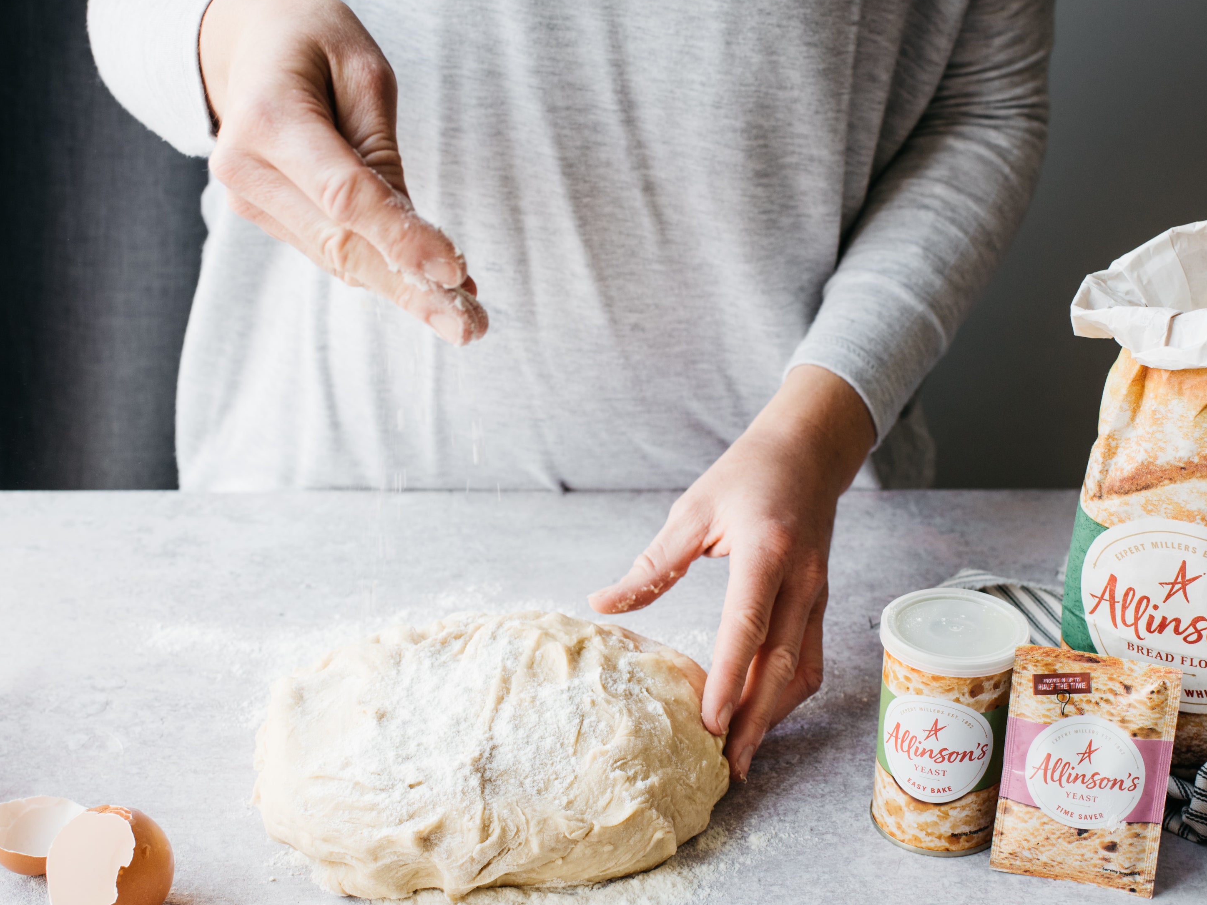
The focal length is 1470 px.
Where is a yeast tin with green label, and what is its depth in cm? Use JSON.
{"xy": [942, 717], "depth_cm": 56.3}
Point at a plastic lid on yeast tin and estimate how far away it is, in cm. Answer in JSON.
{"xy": [953, 631], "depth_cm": 57.1}
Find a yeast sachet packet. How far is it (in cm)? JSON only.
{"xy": [1085, 767], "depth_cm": 55.8}
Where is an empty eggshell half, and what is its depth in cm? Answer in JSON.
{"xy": [109, 870], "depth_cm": 55.4}
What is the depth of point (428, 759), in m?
0.598
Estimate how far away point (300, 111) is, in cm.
59.8
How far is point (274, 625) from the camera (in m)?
0.763
